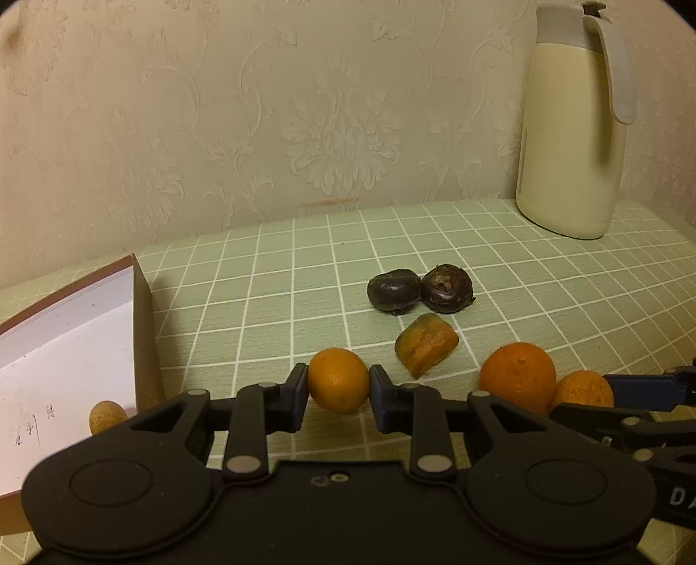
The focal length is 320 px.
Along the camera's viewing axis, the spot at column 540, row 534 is 3.4 centimetres out.
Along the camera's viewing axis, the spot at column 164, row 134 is 30.2 centimetres out.
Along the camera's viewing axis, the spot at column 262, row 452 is 6.4 centimetres out.
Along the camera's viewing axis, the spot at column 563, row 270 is 25.0 centimetres out.
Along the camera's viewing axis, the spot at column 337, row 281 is 26.4 centimetres out.
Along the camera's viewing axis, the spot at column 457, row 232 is 31.6 centimetres out.
